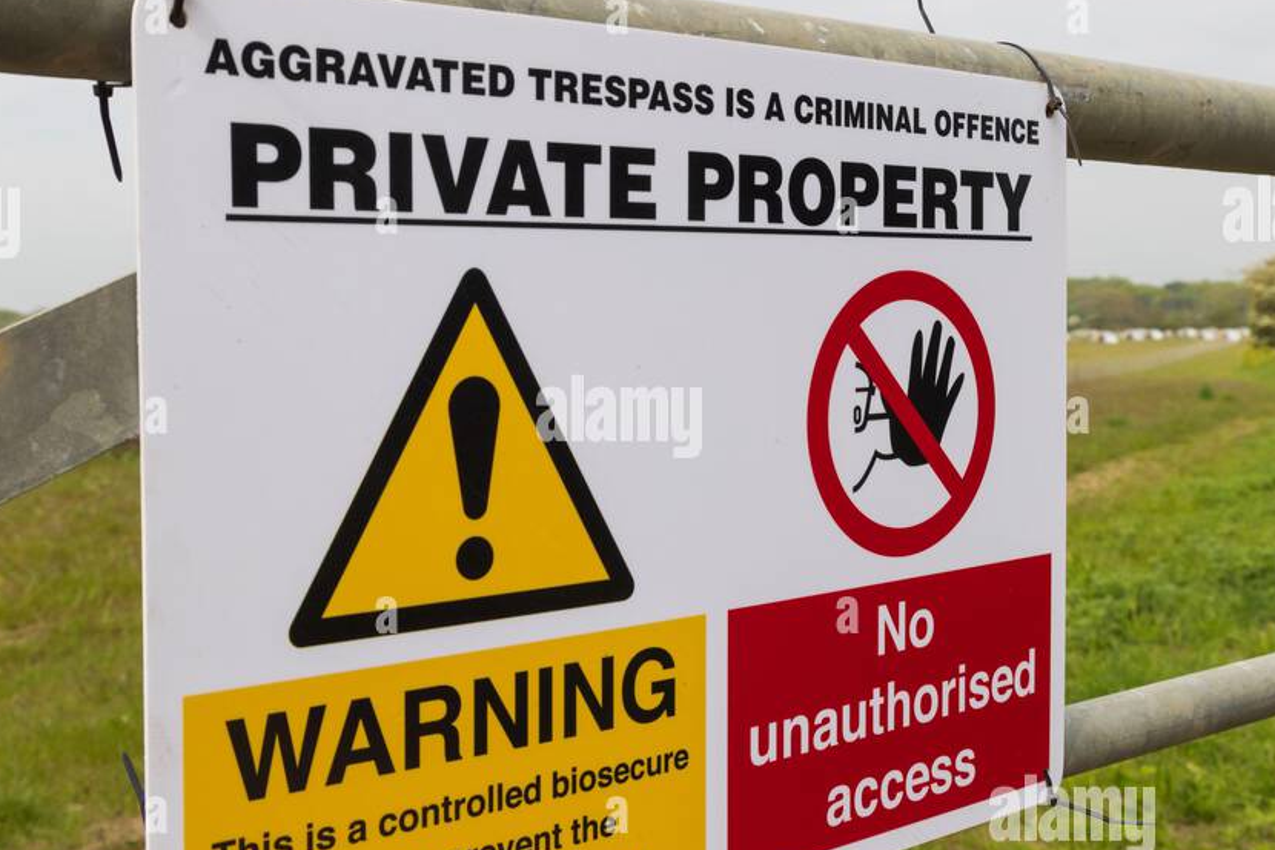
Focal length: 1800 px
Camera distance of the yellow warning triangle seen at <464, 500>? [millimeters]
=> 575
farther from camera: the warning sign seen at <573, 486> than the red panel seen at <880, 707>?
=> no
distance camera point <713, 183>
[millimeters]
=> 633
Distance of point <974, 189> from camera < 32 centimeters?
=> no
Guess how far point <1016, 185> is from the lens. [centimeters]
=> 73.5
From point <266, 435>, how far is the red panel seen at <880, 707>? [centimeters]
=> 28.1
